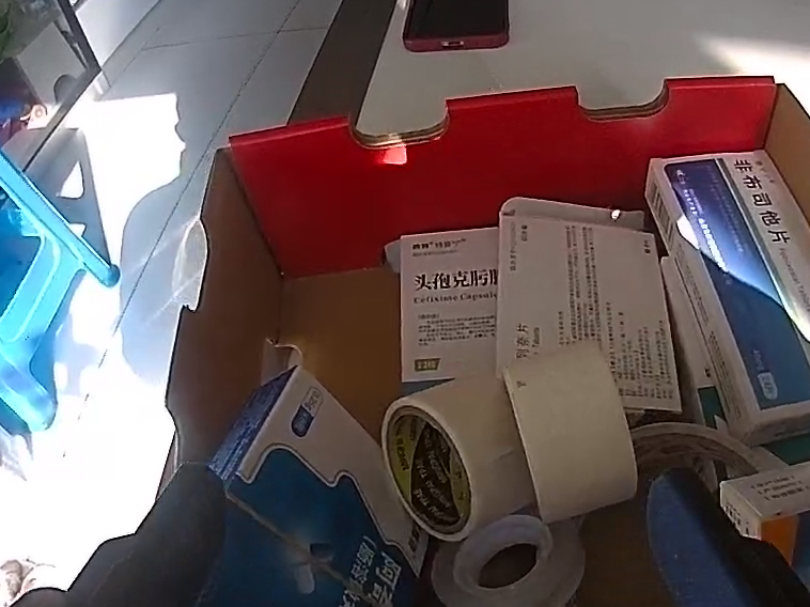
### Sweeping the dark-printed tape roll at (446,455) closer to the beige tape roll at (575,424): fingers go on which side of the dark-printed tape roll at (446,455), left or right, in the camera view?
left

### From this camera angle, which side of the beige tape roll at (575,424) should you search to find the dark-printed tape roll at (446,455): left or right?
left

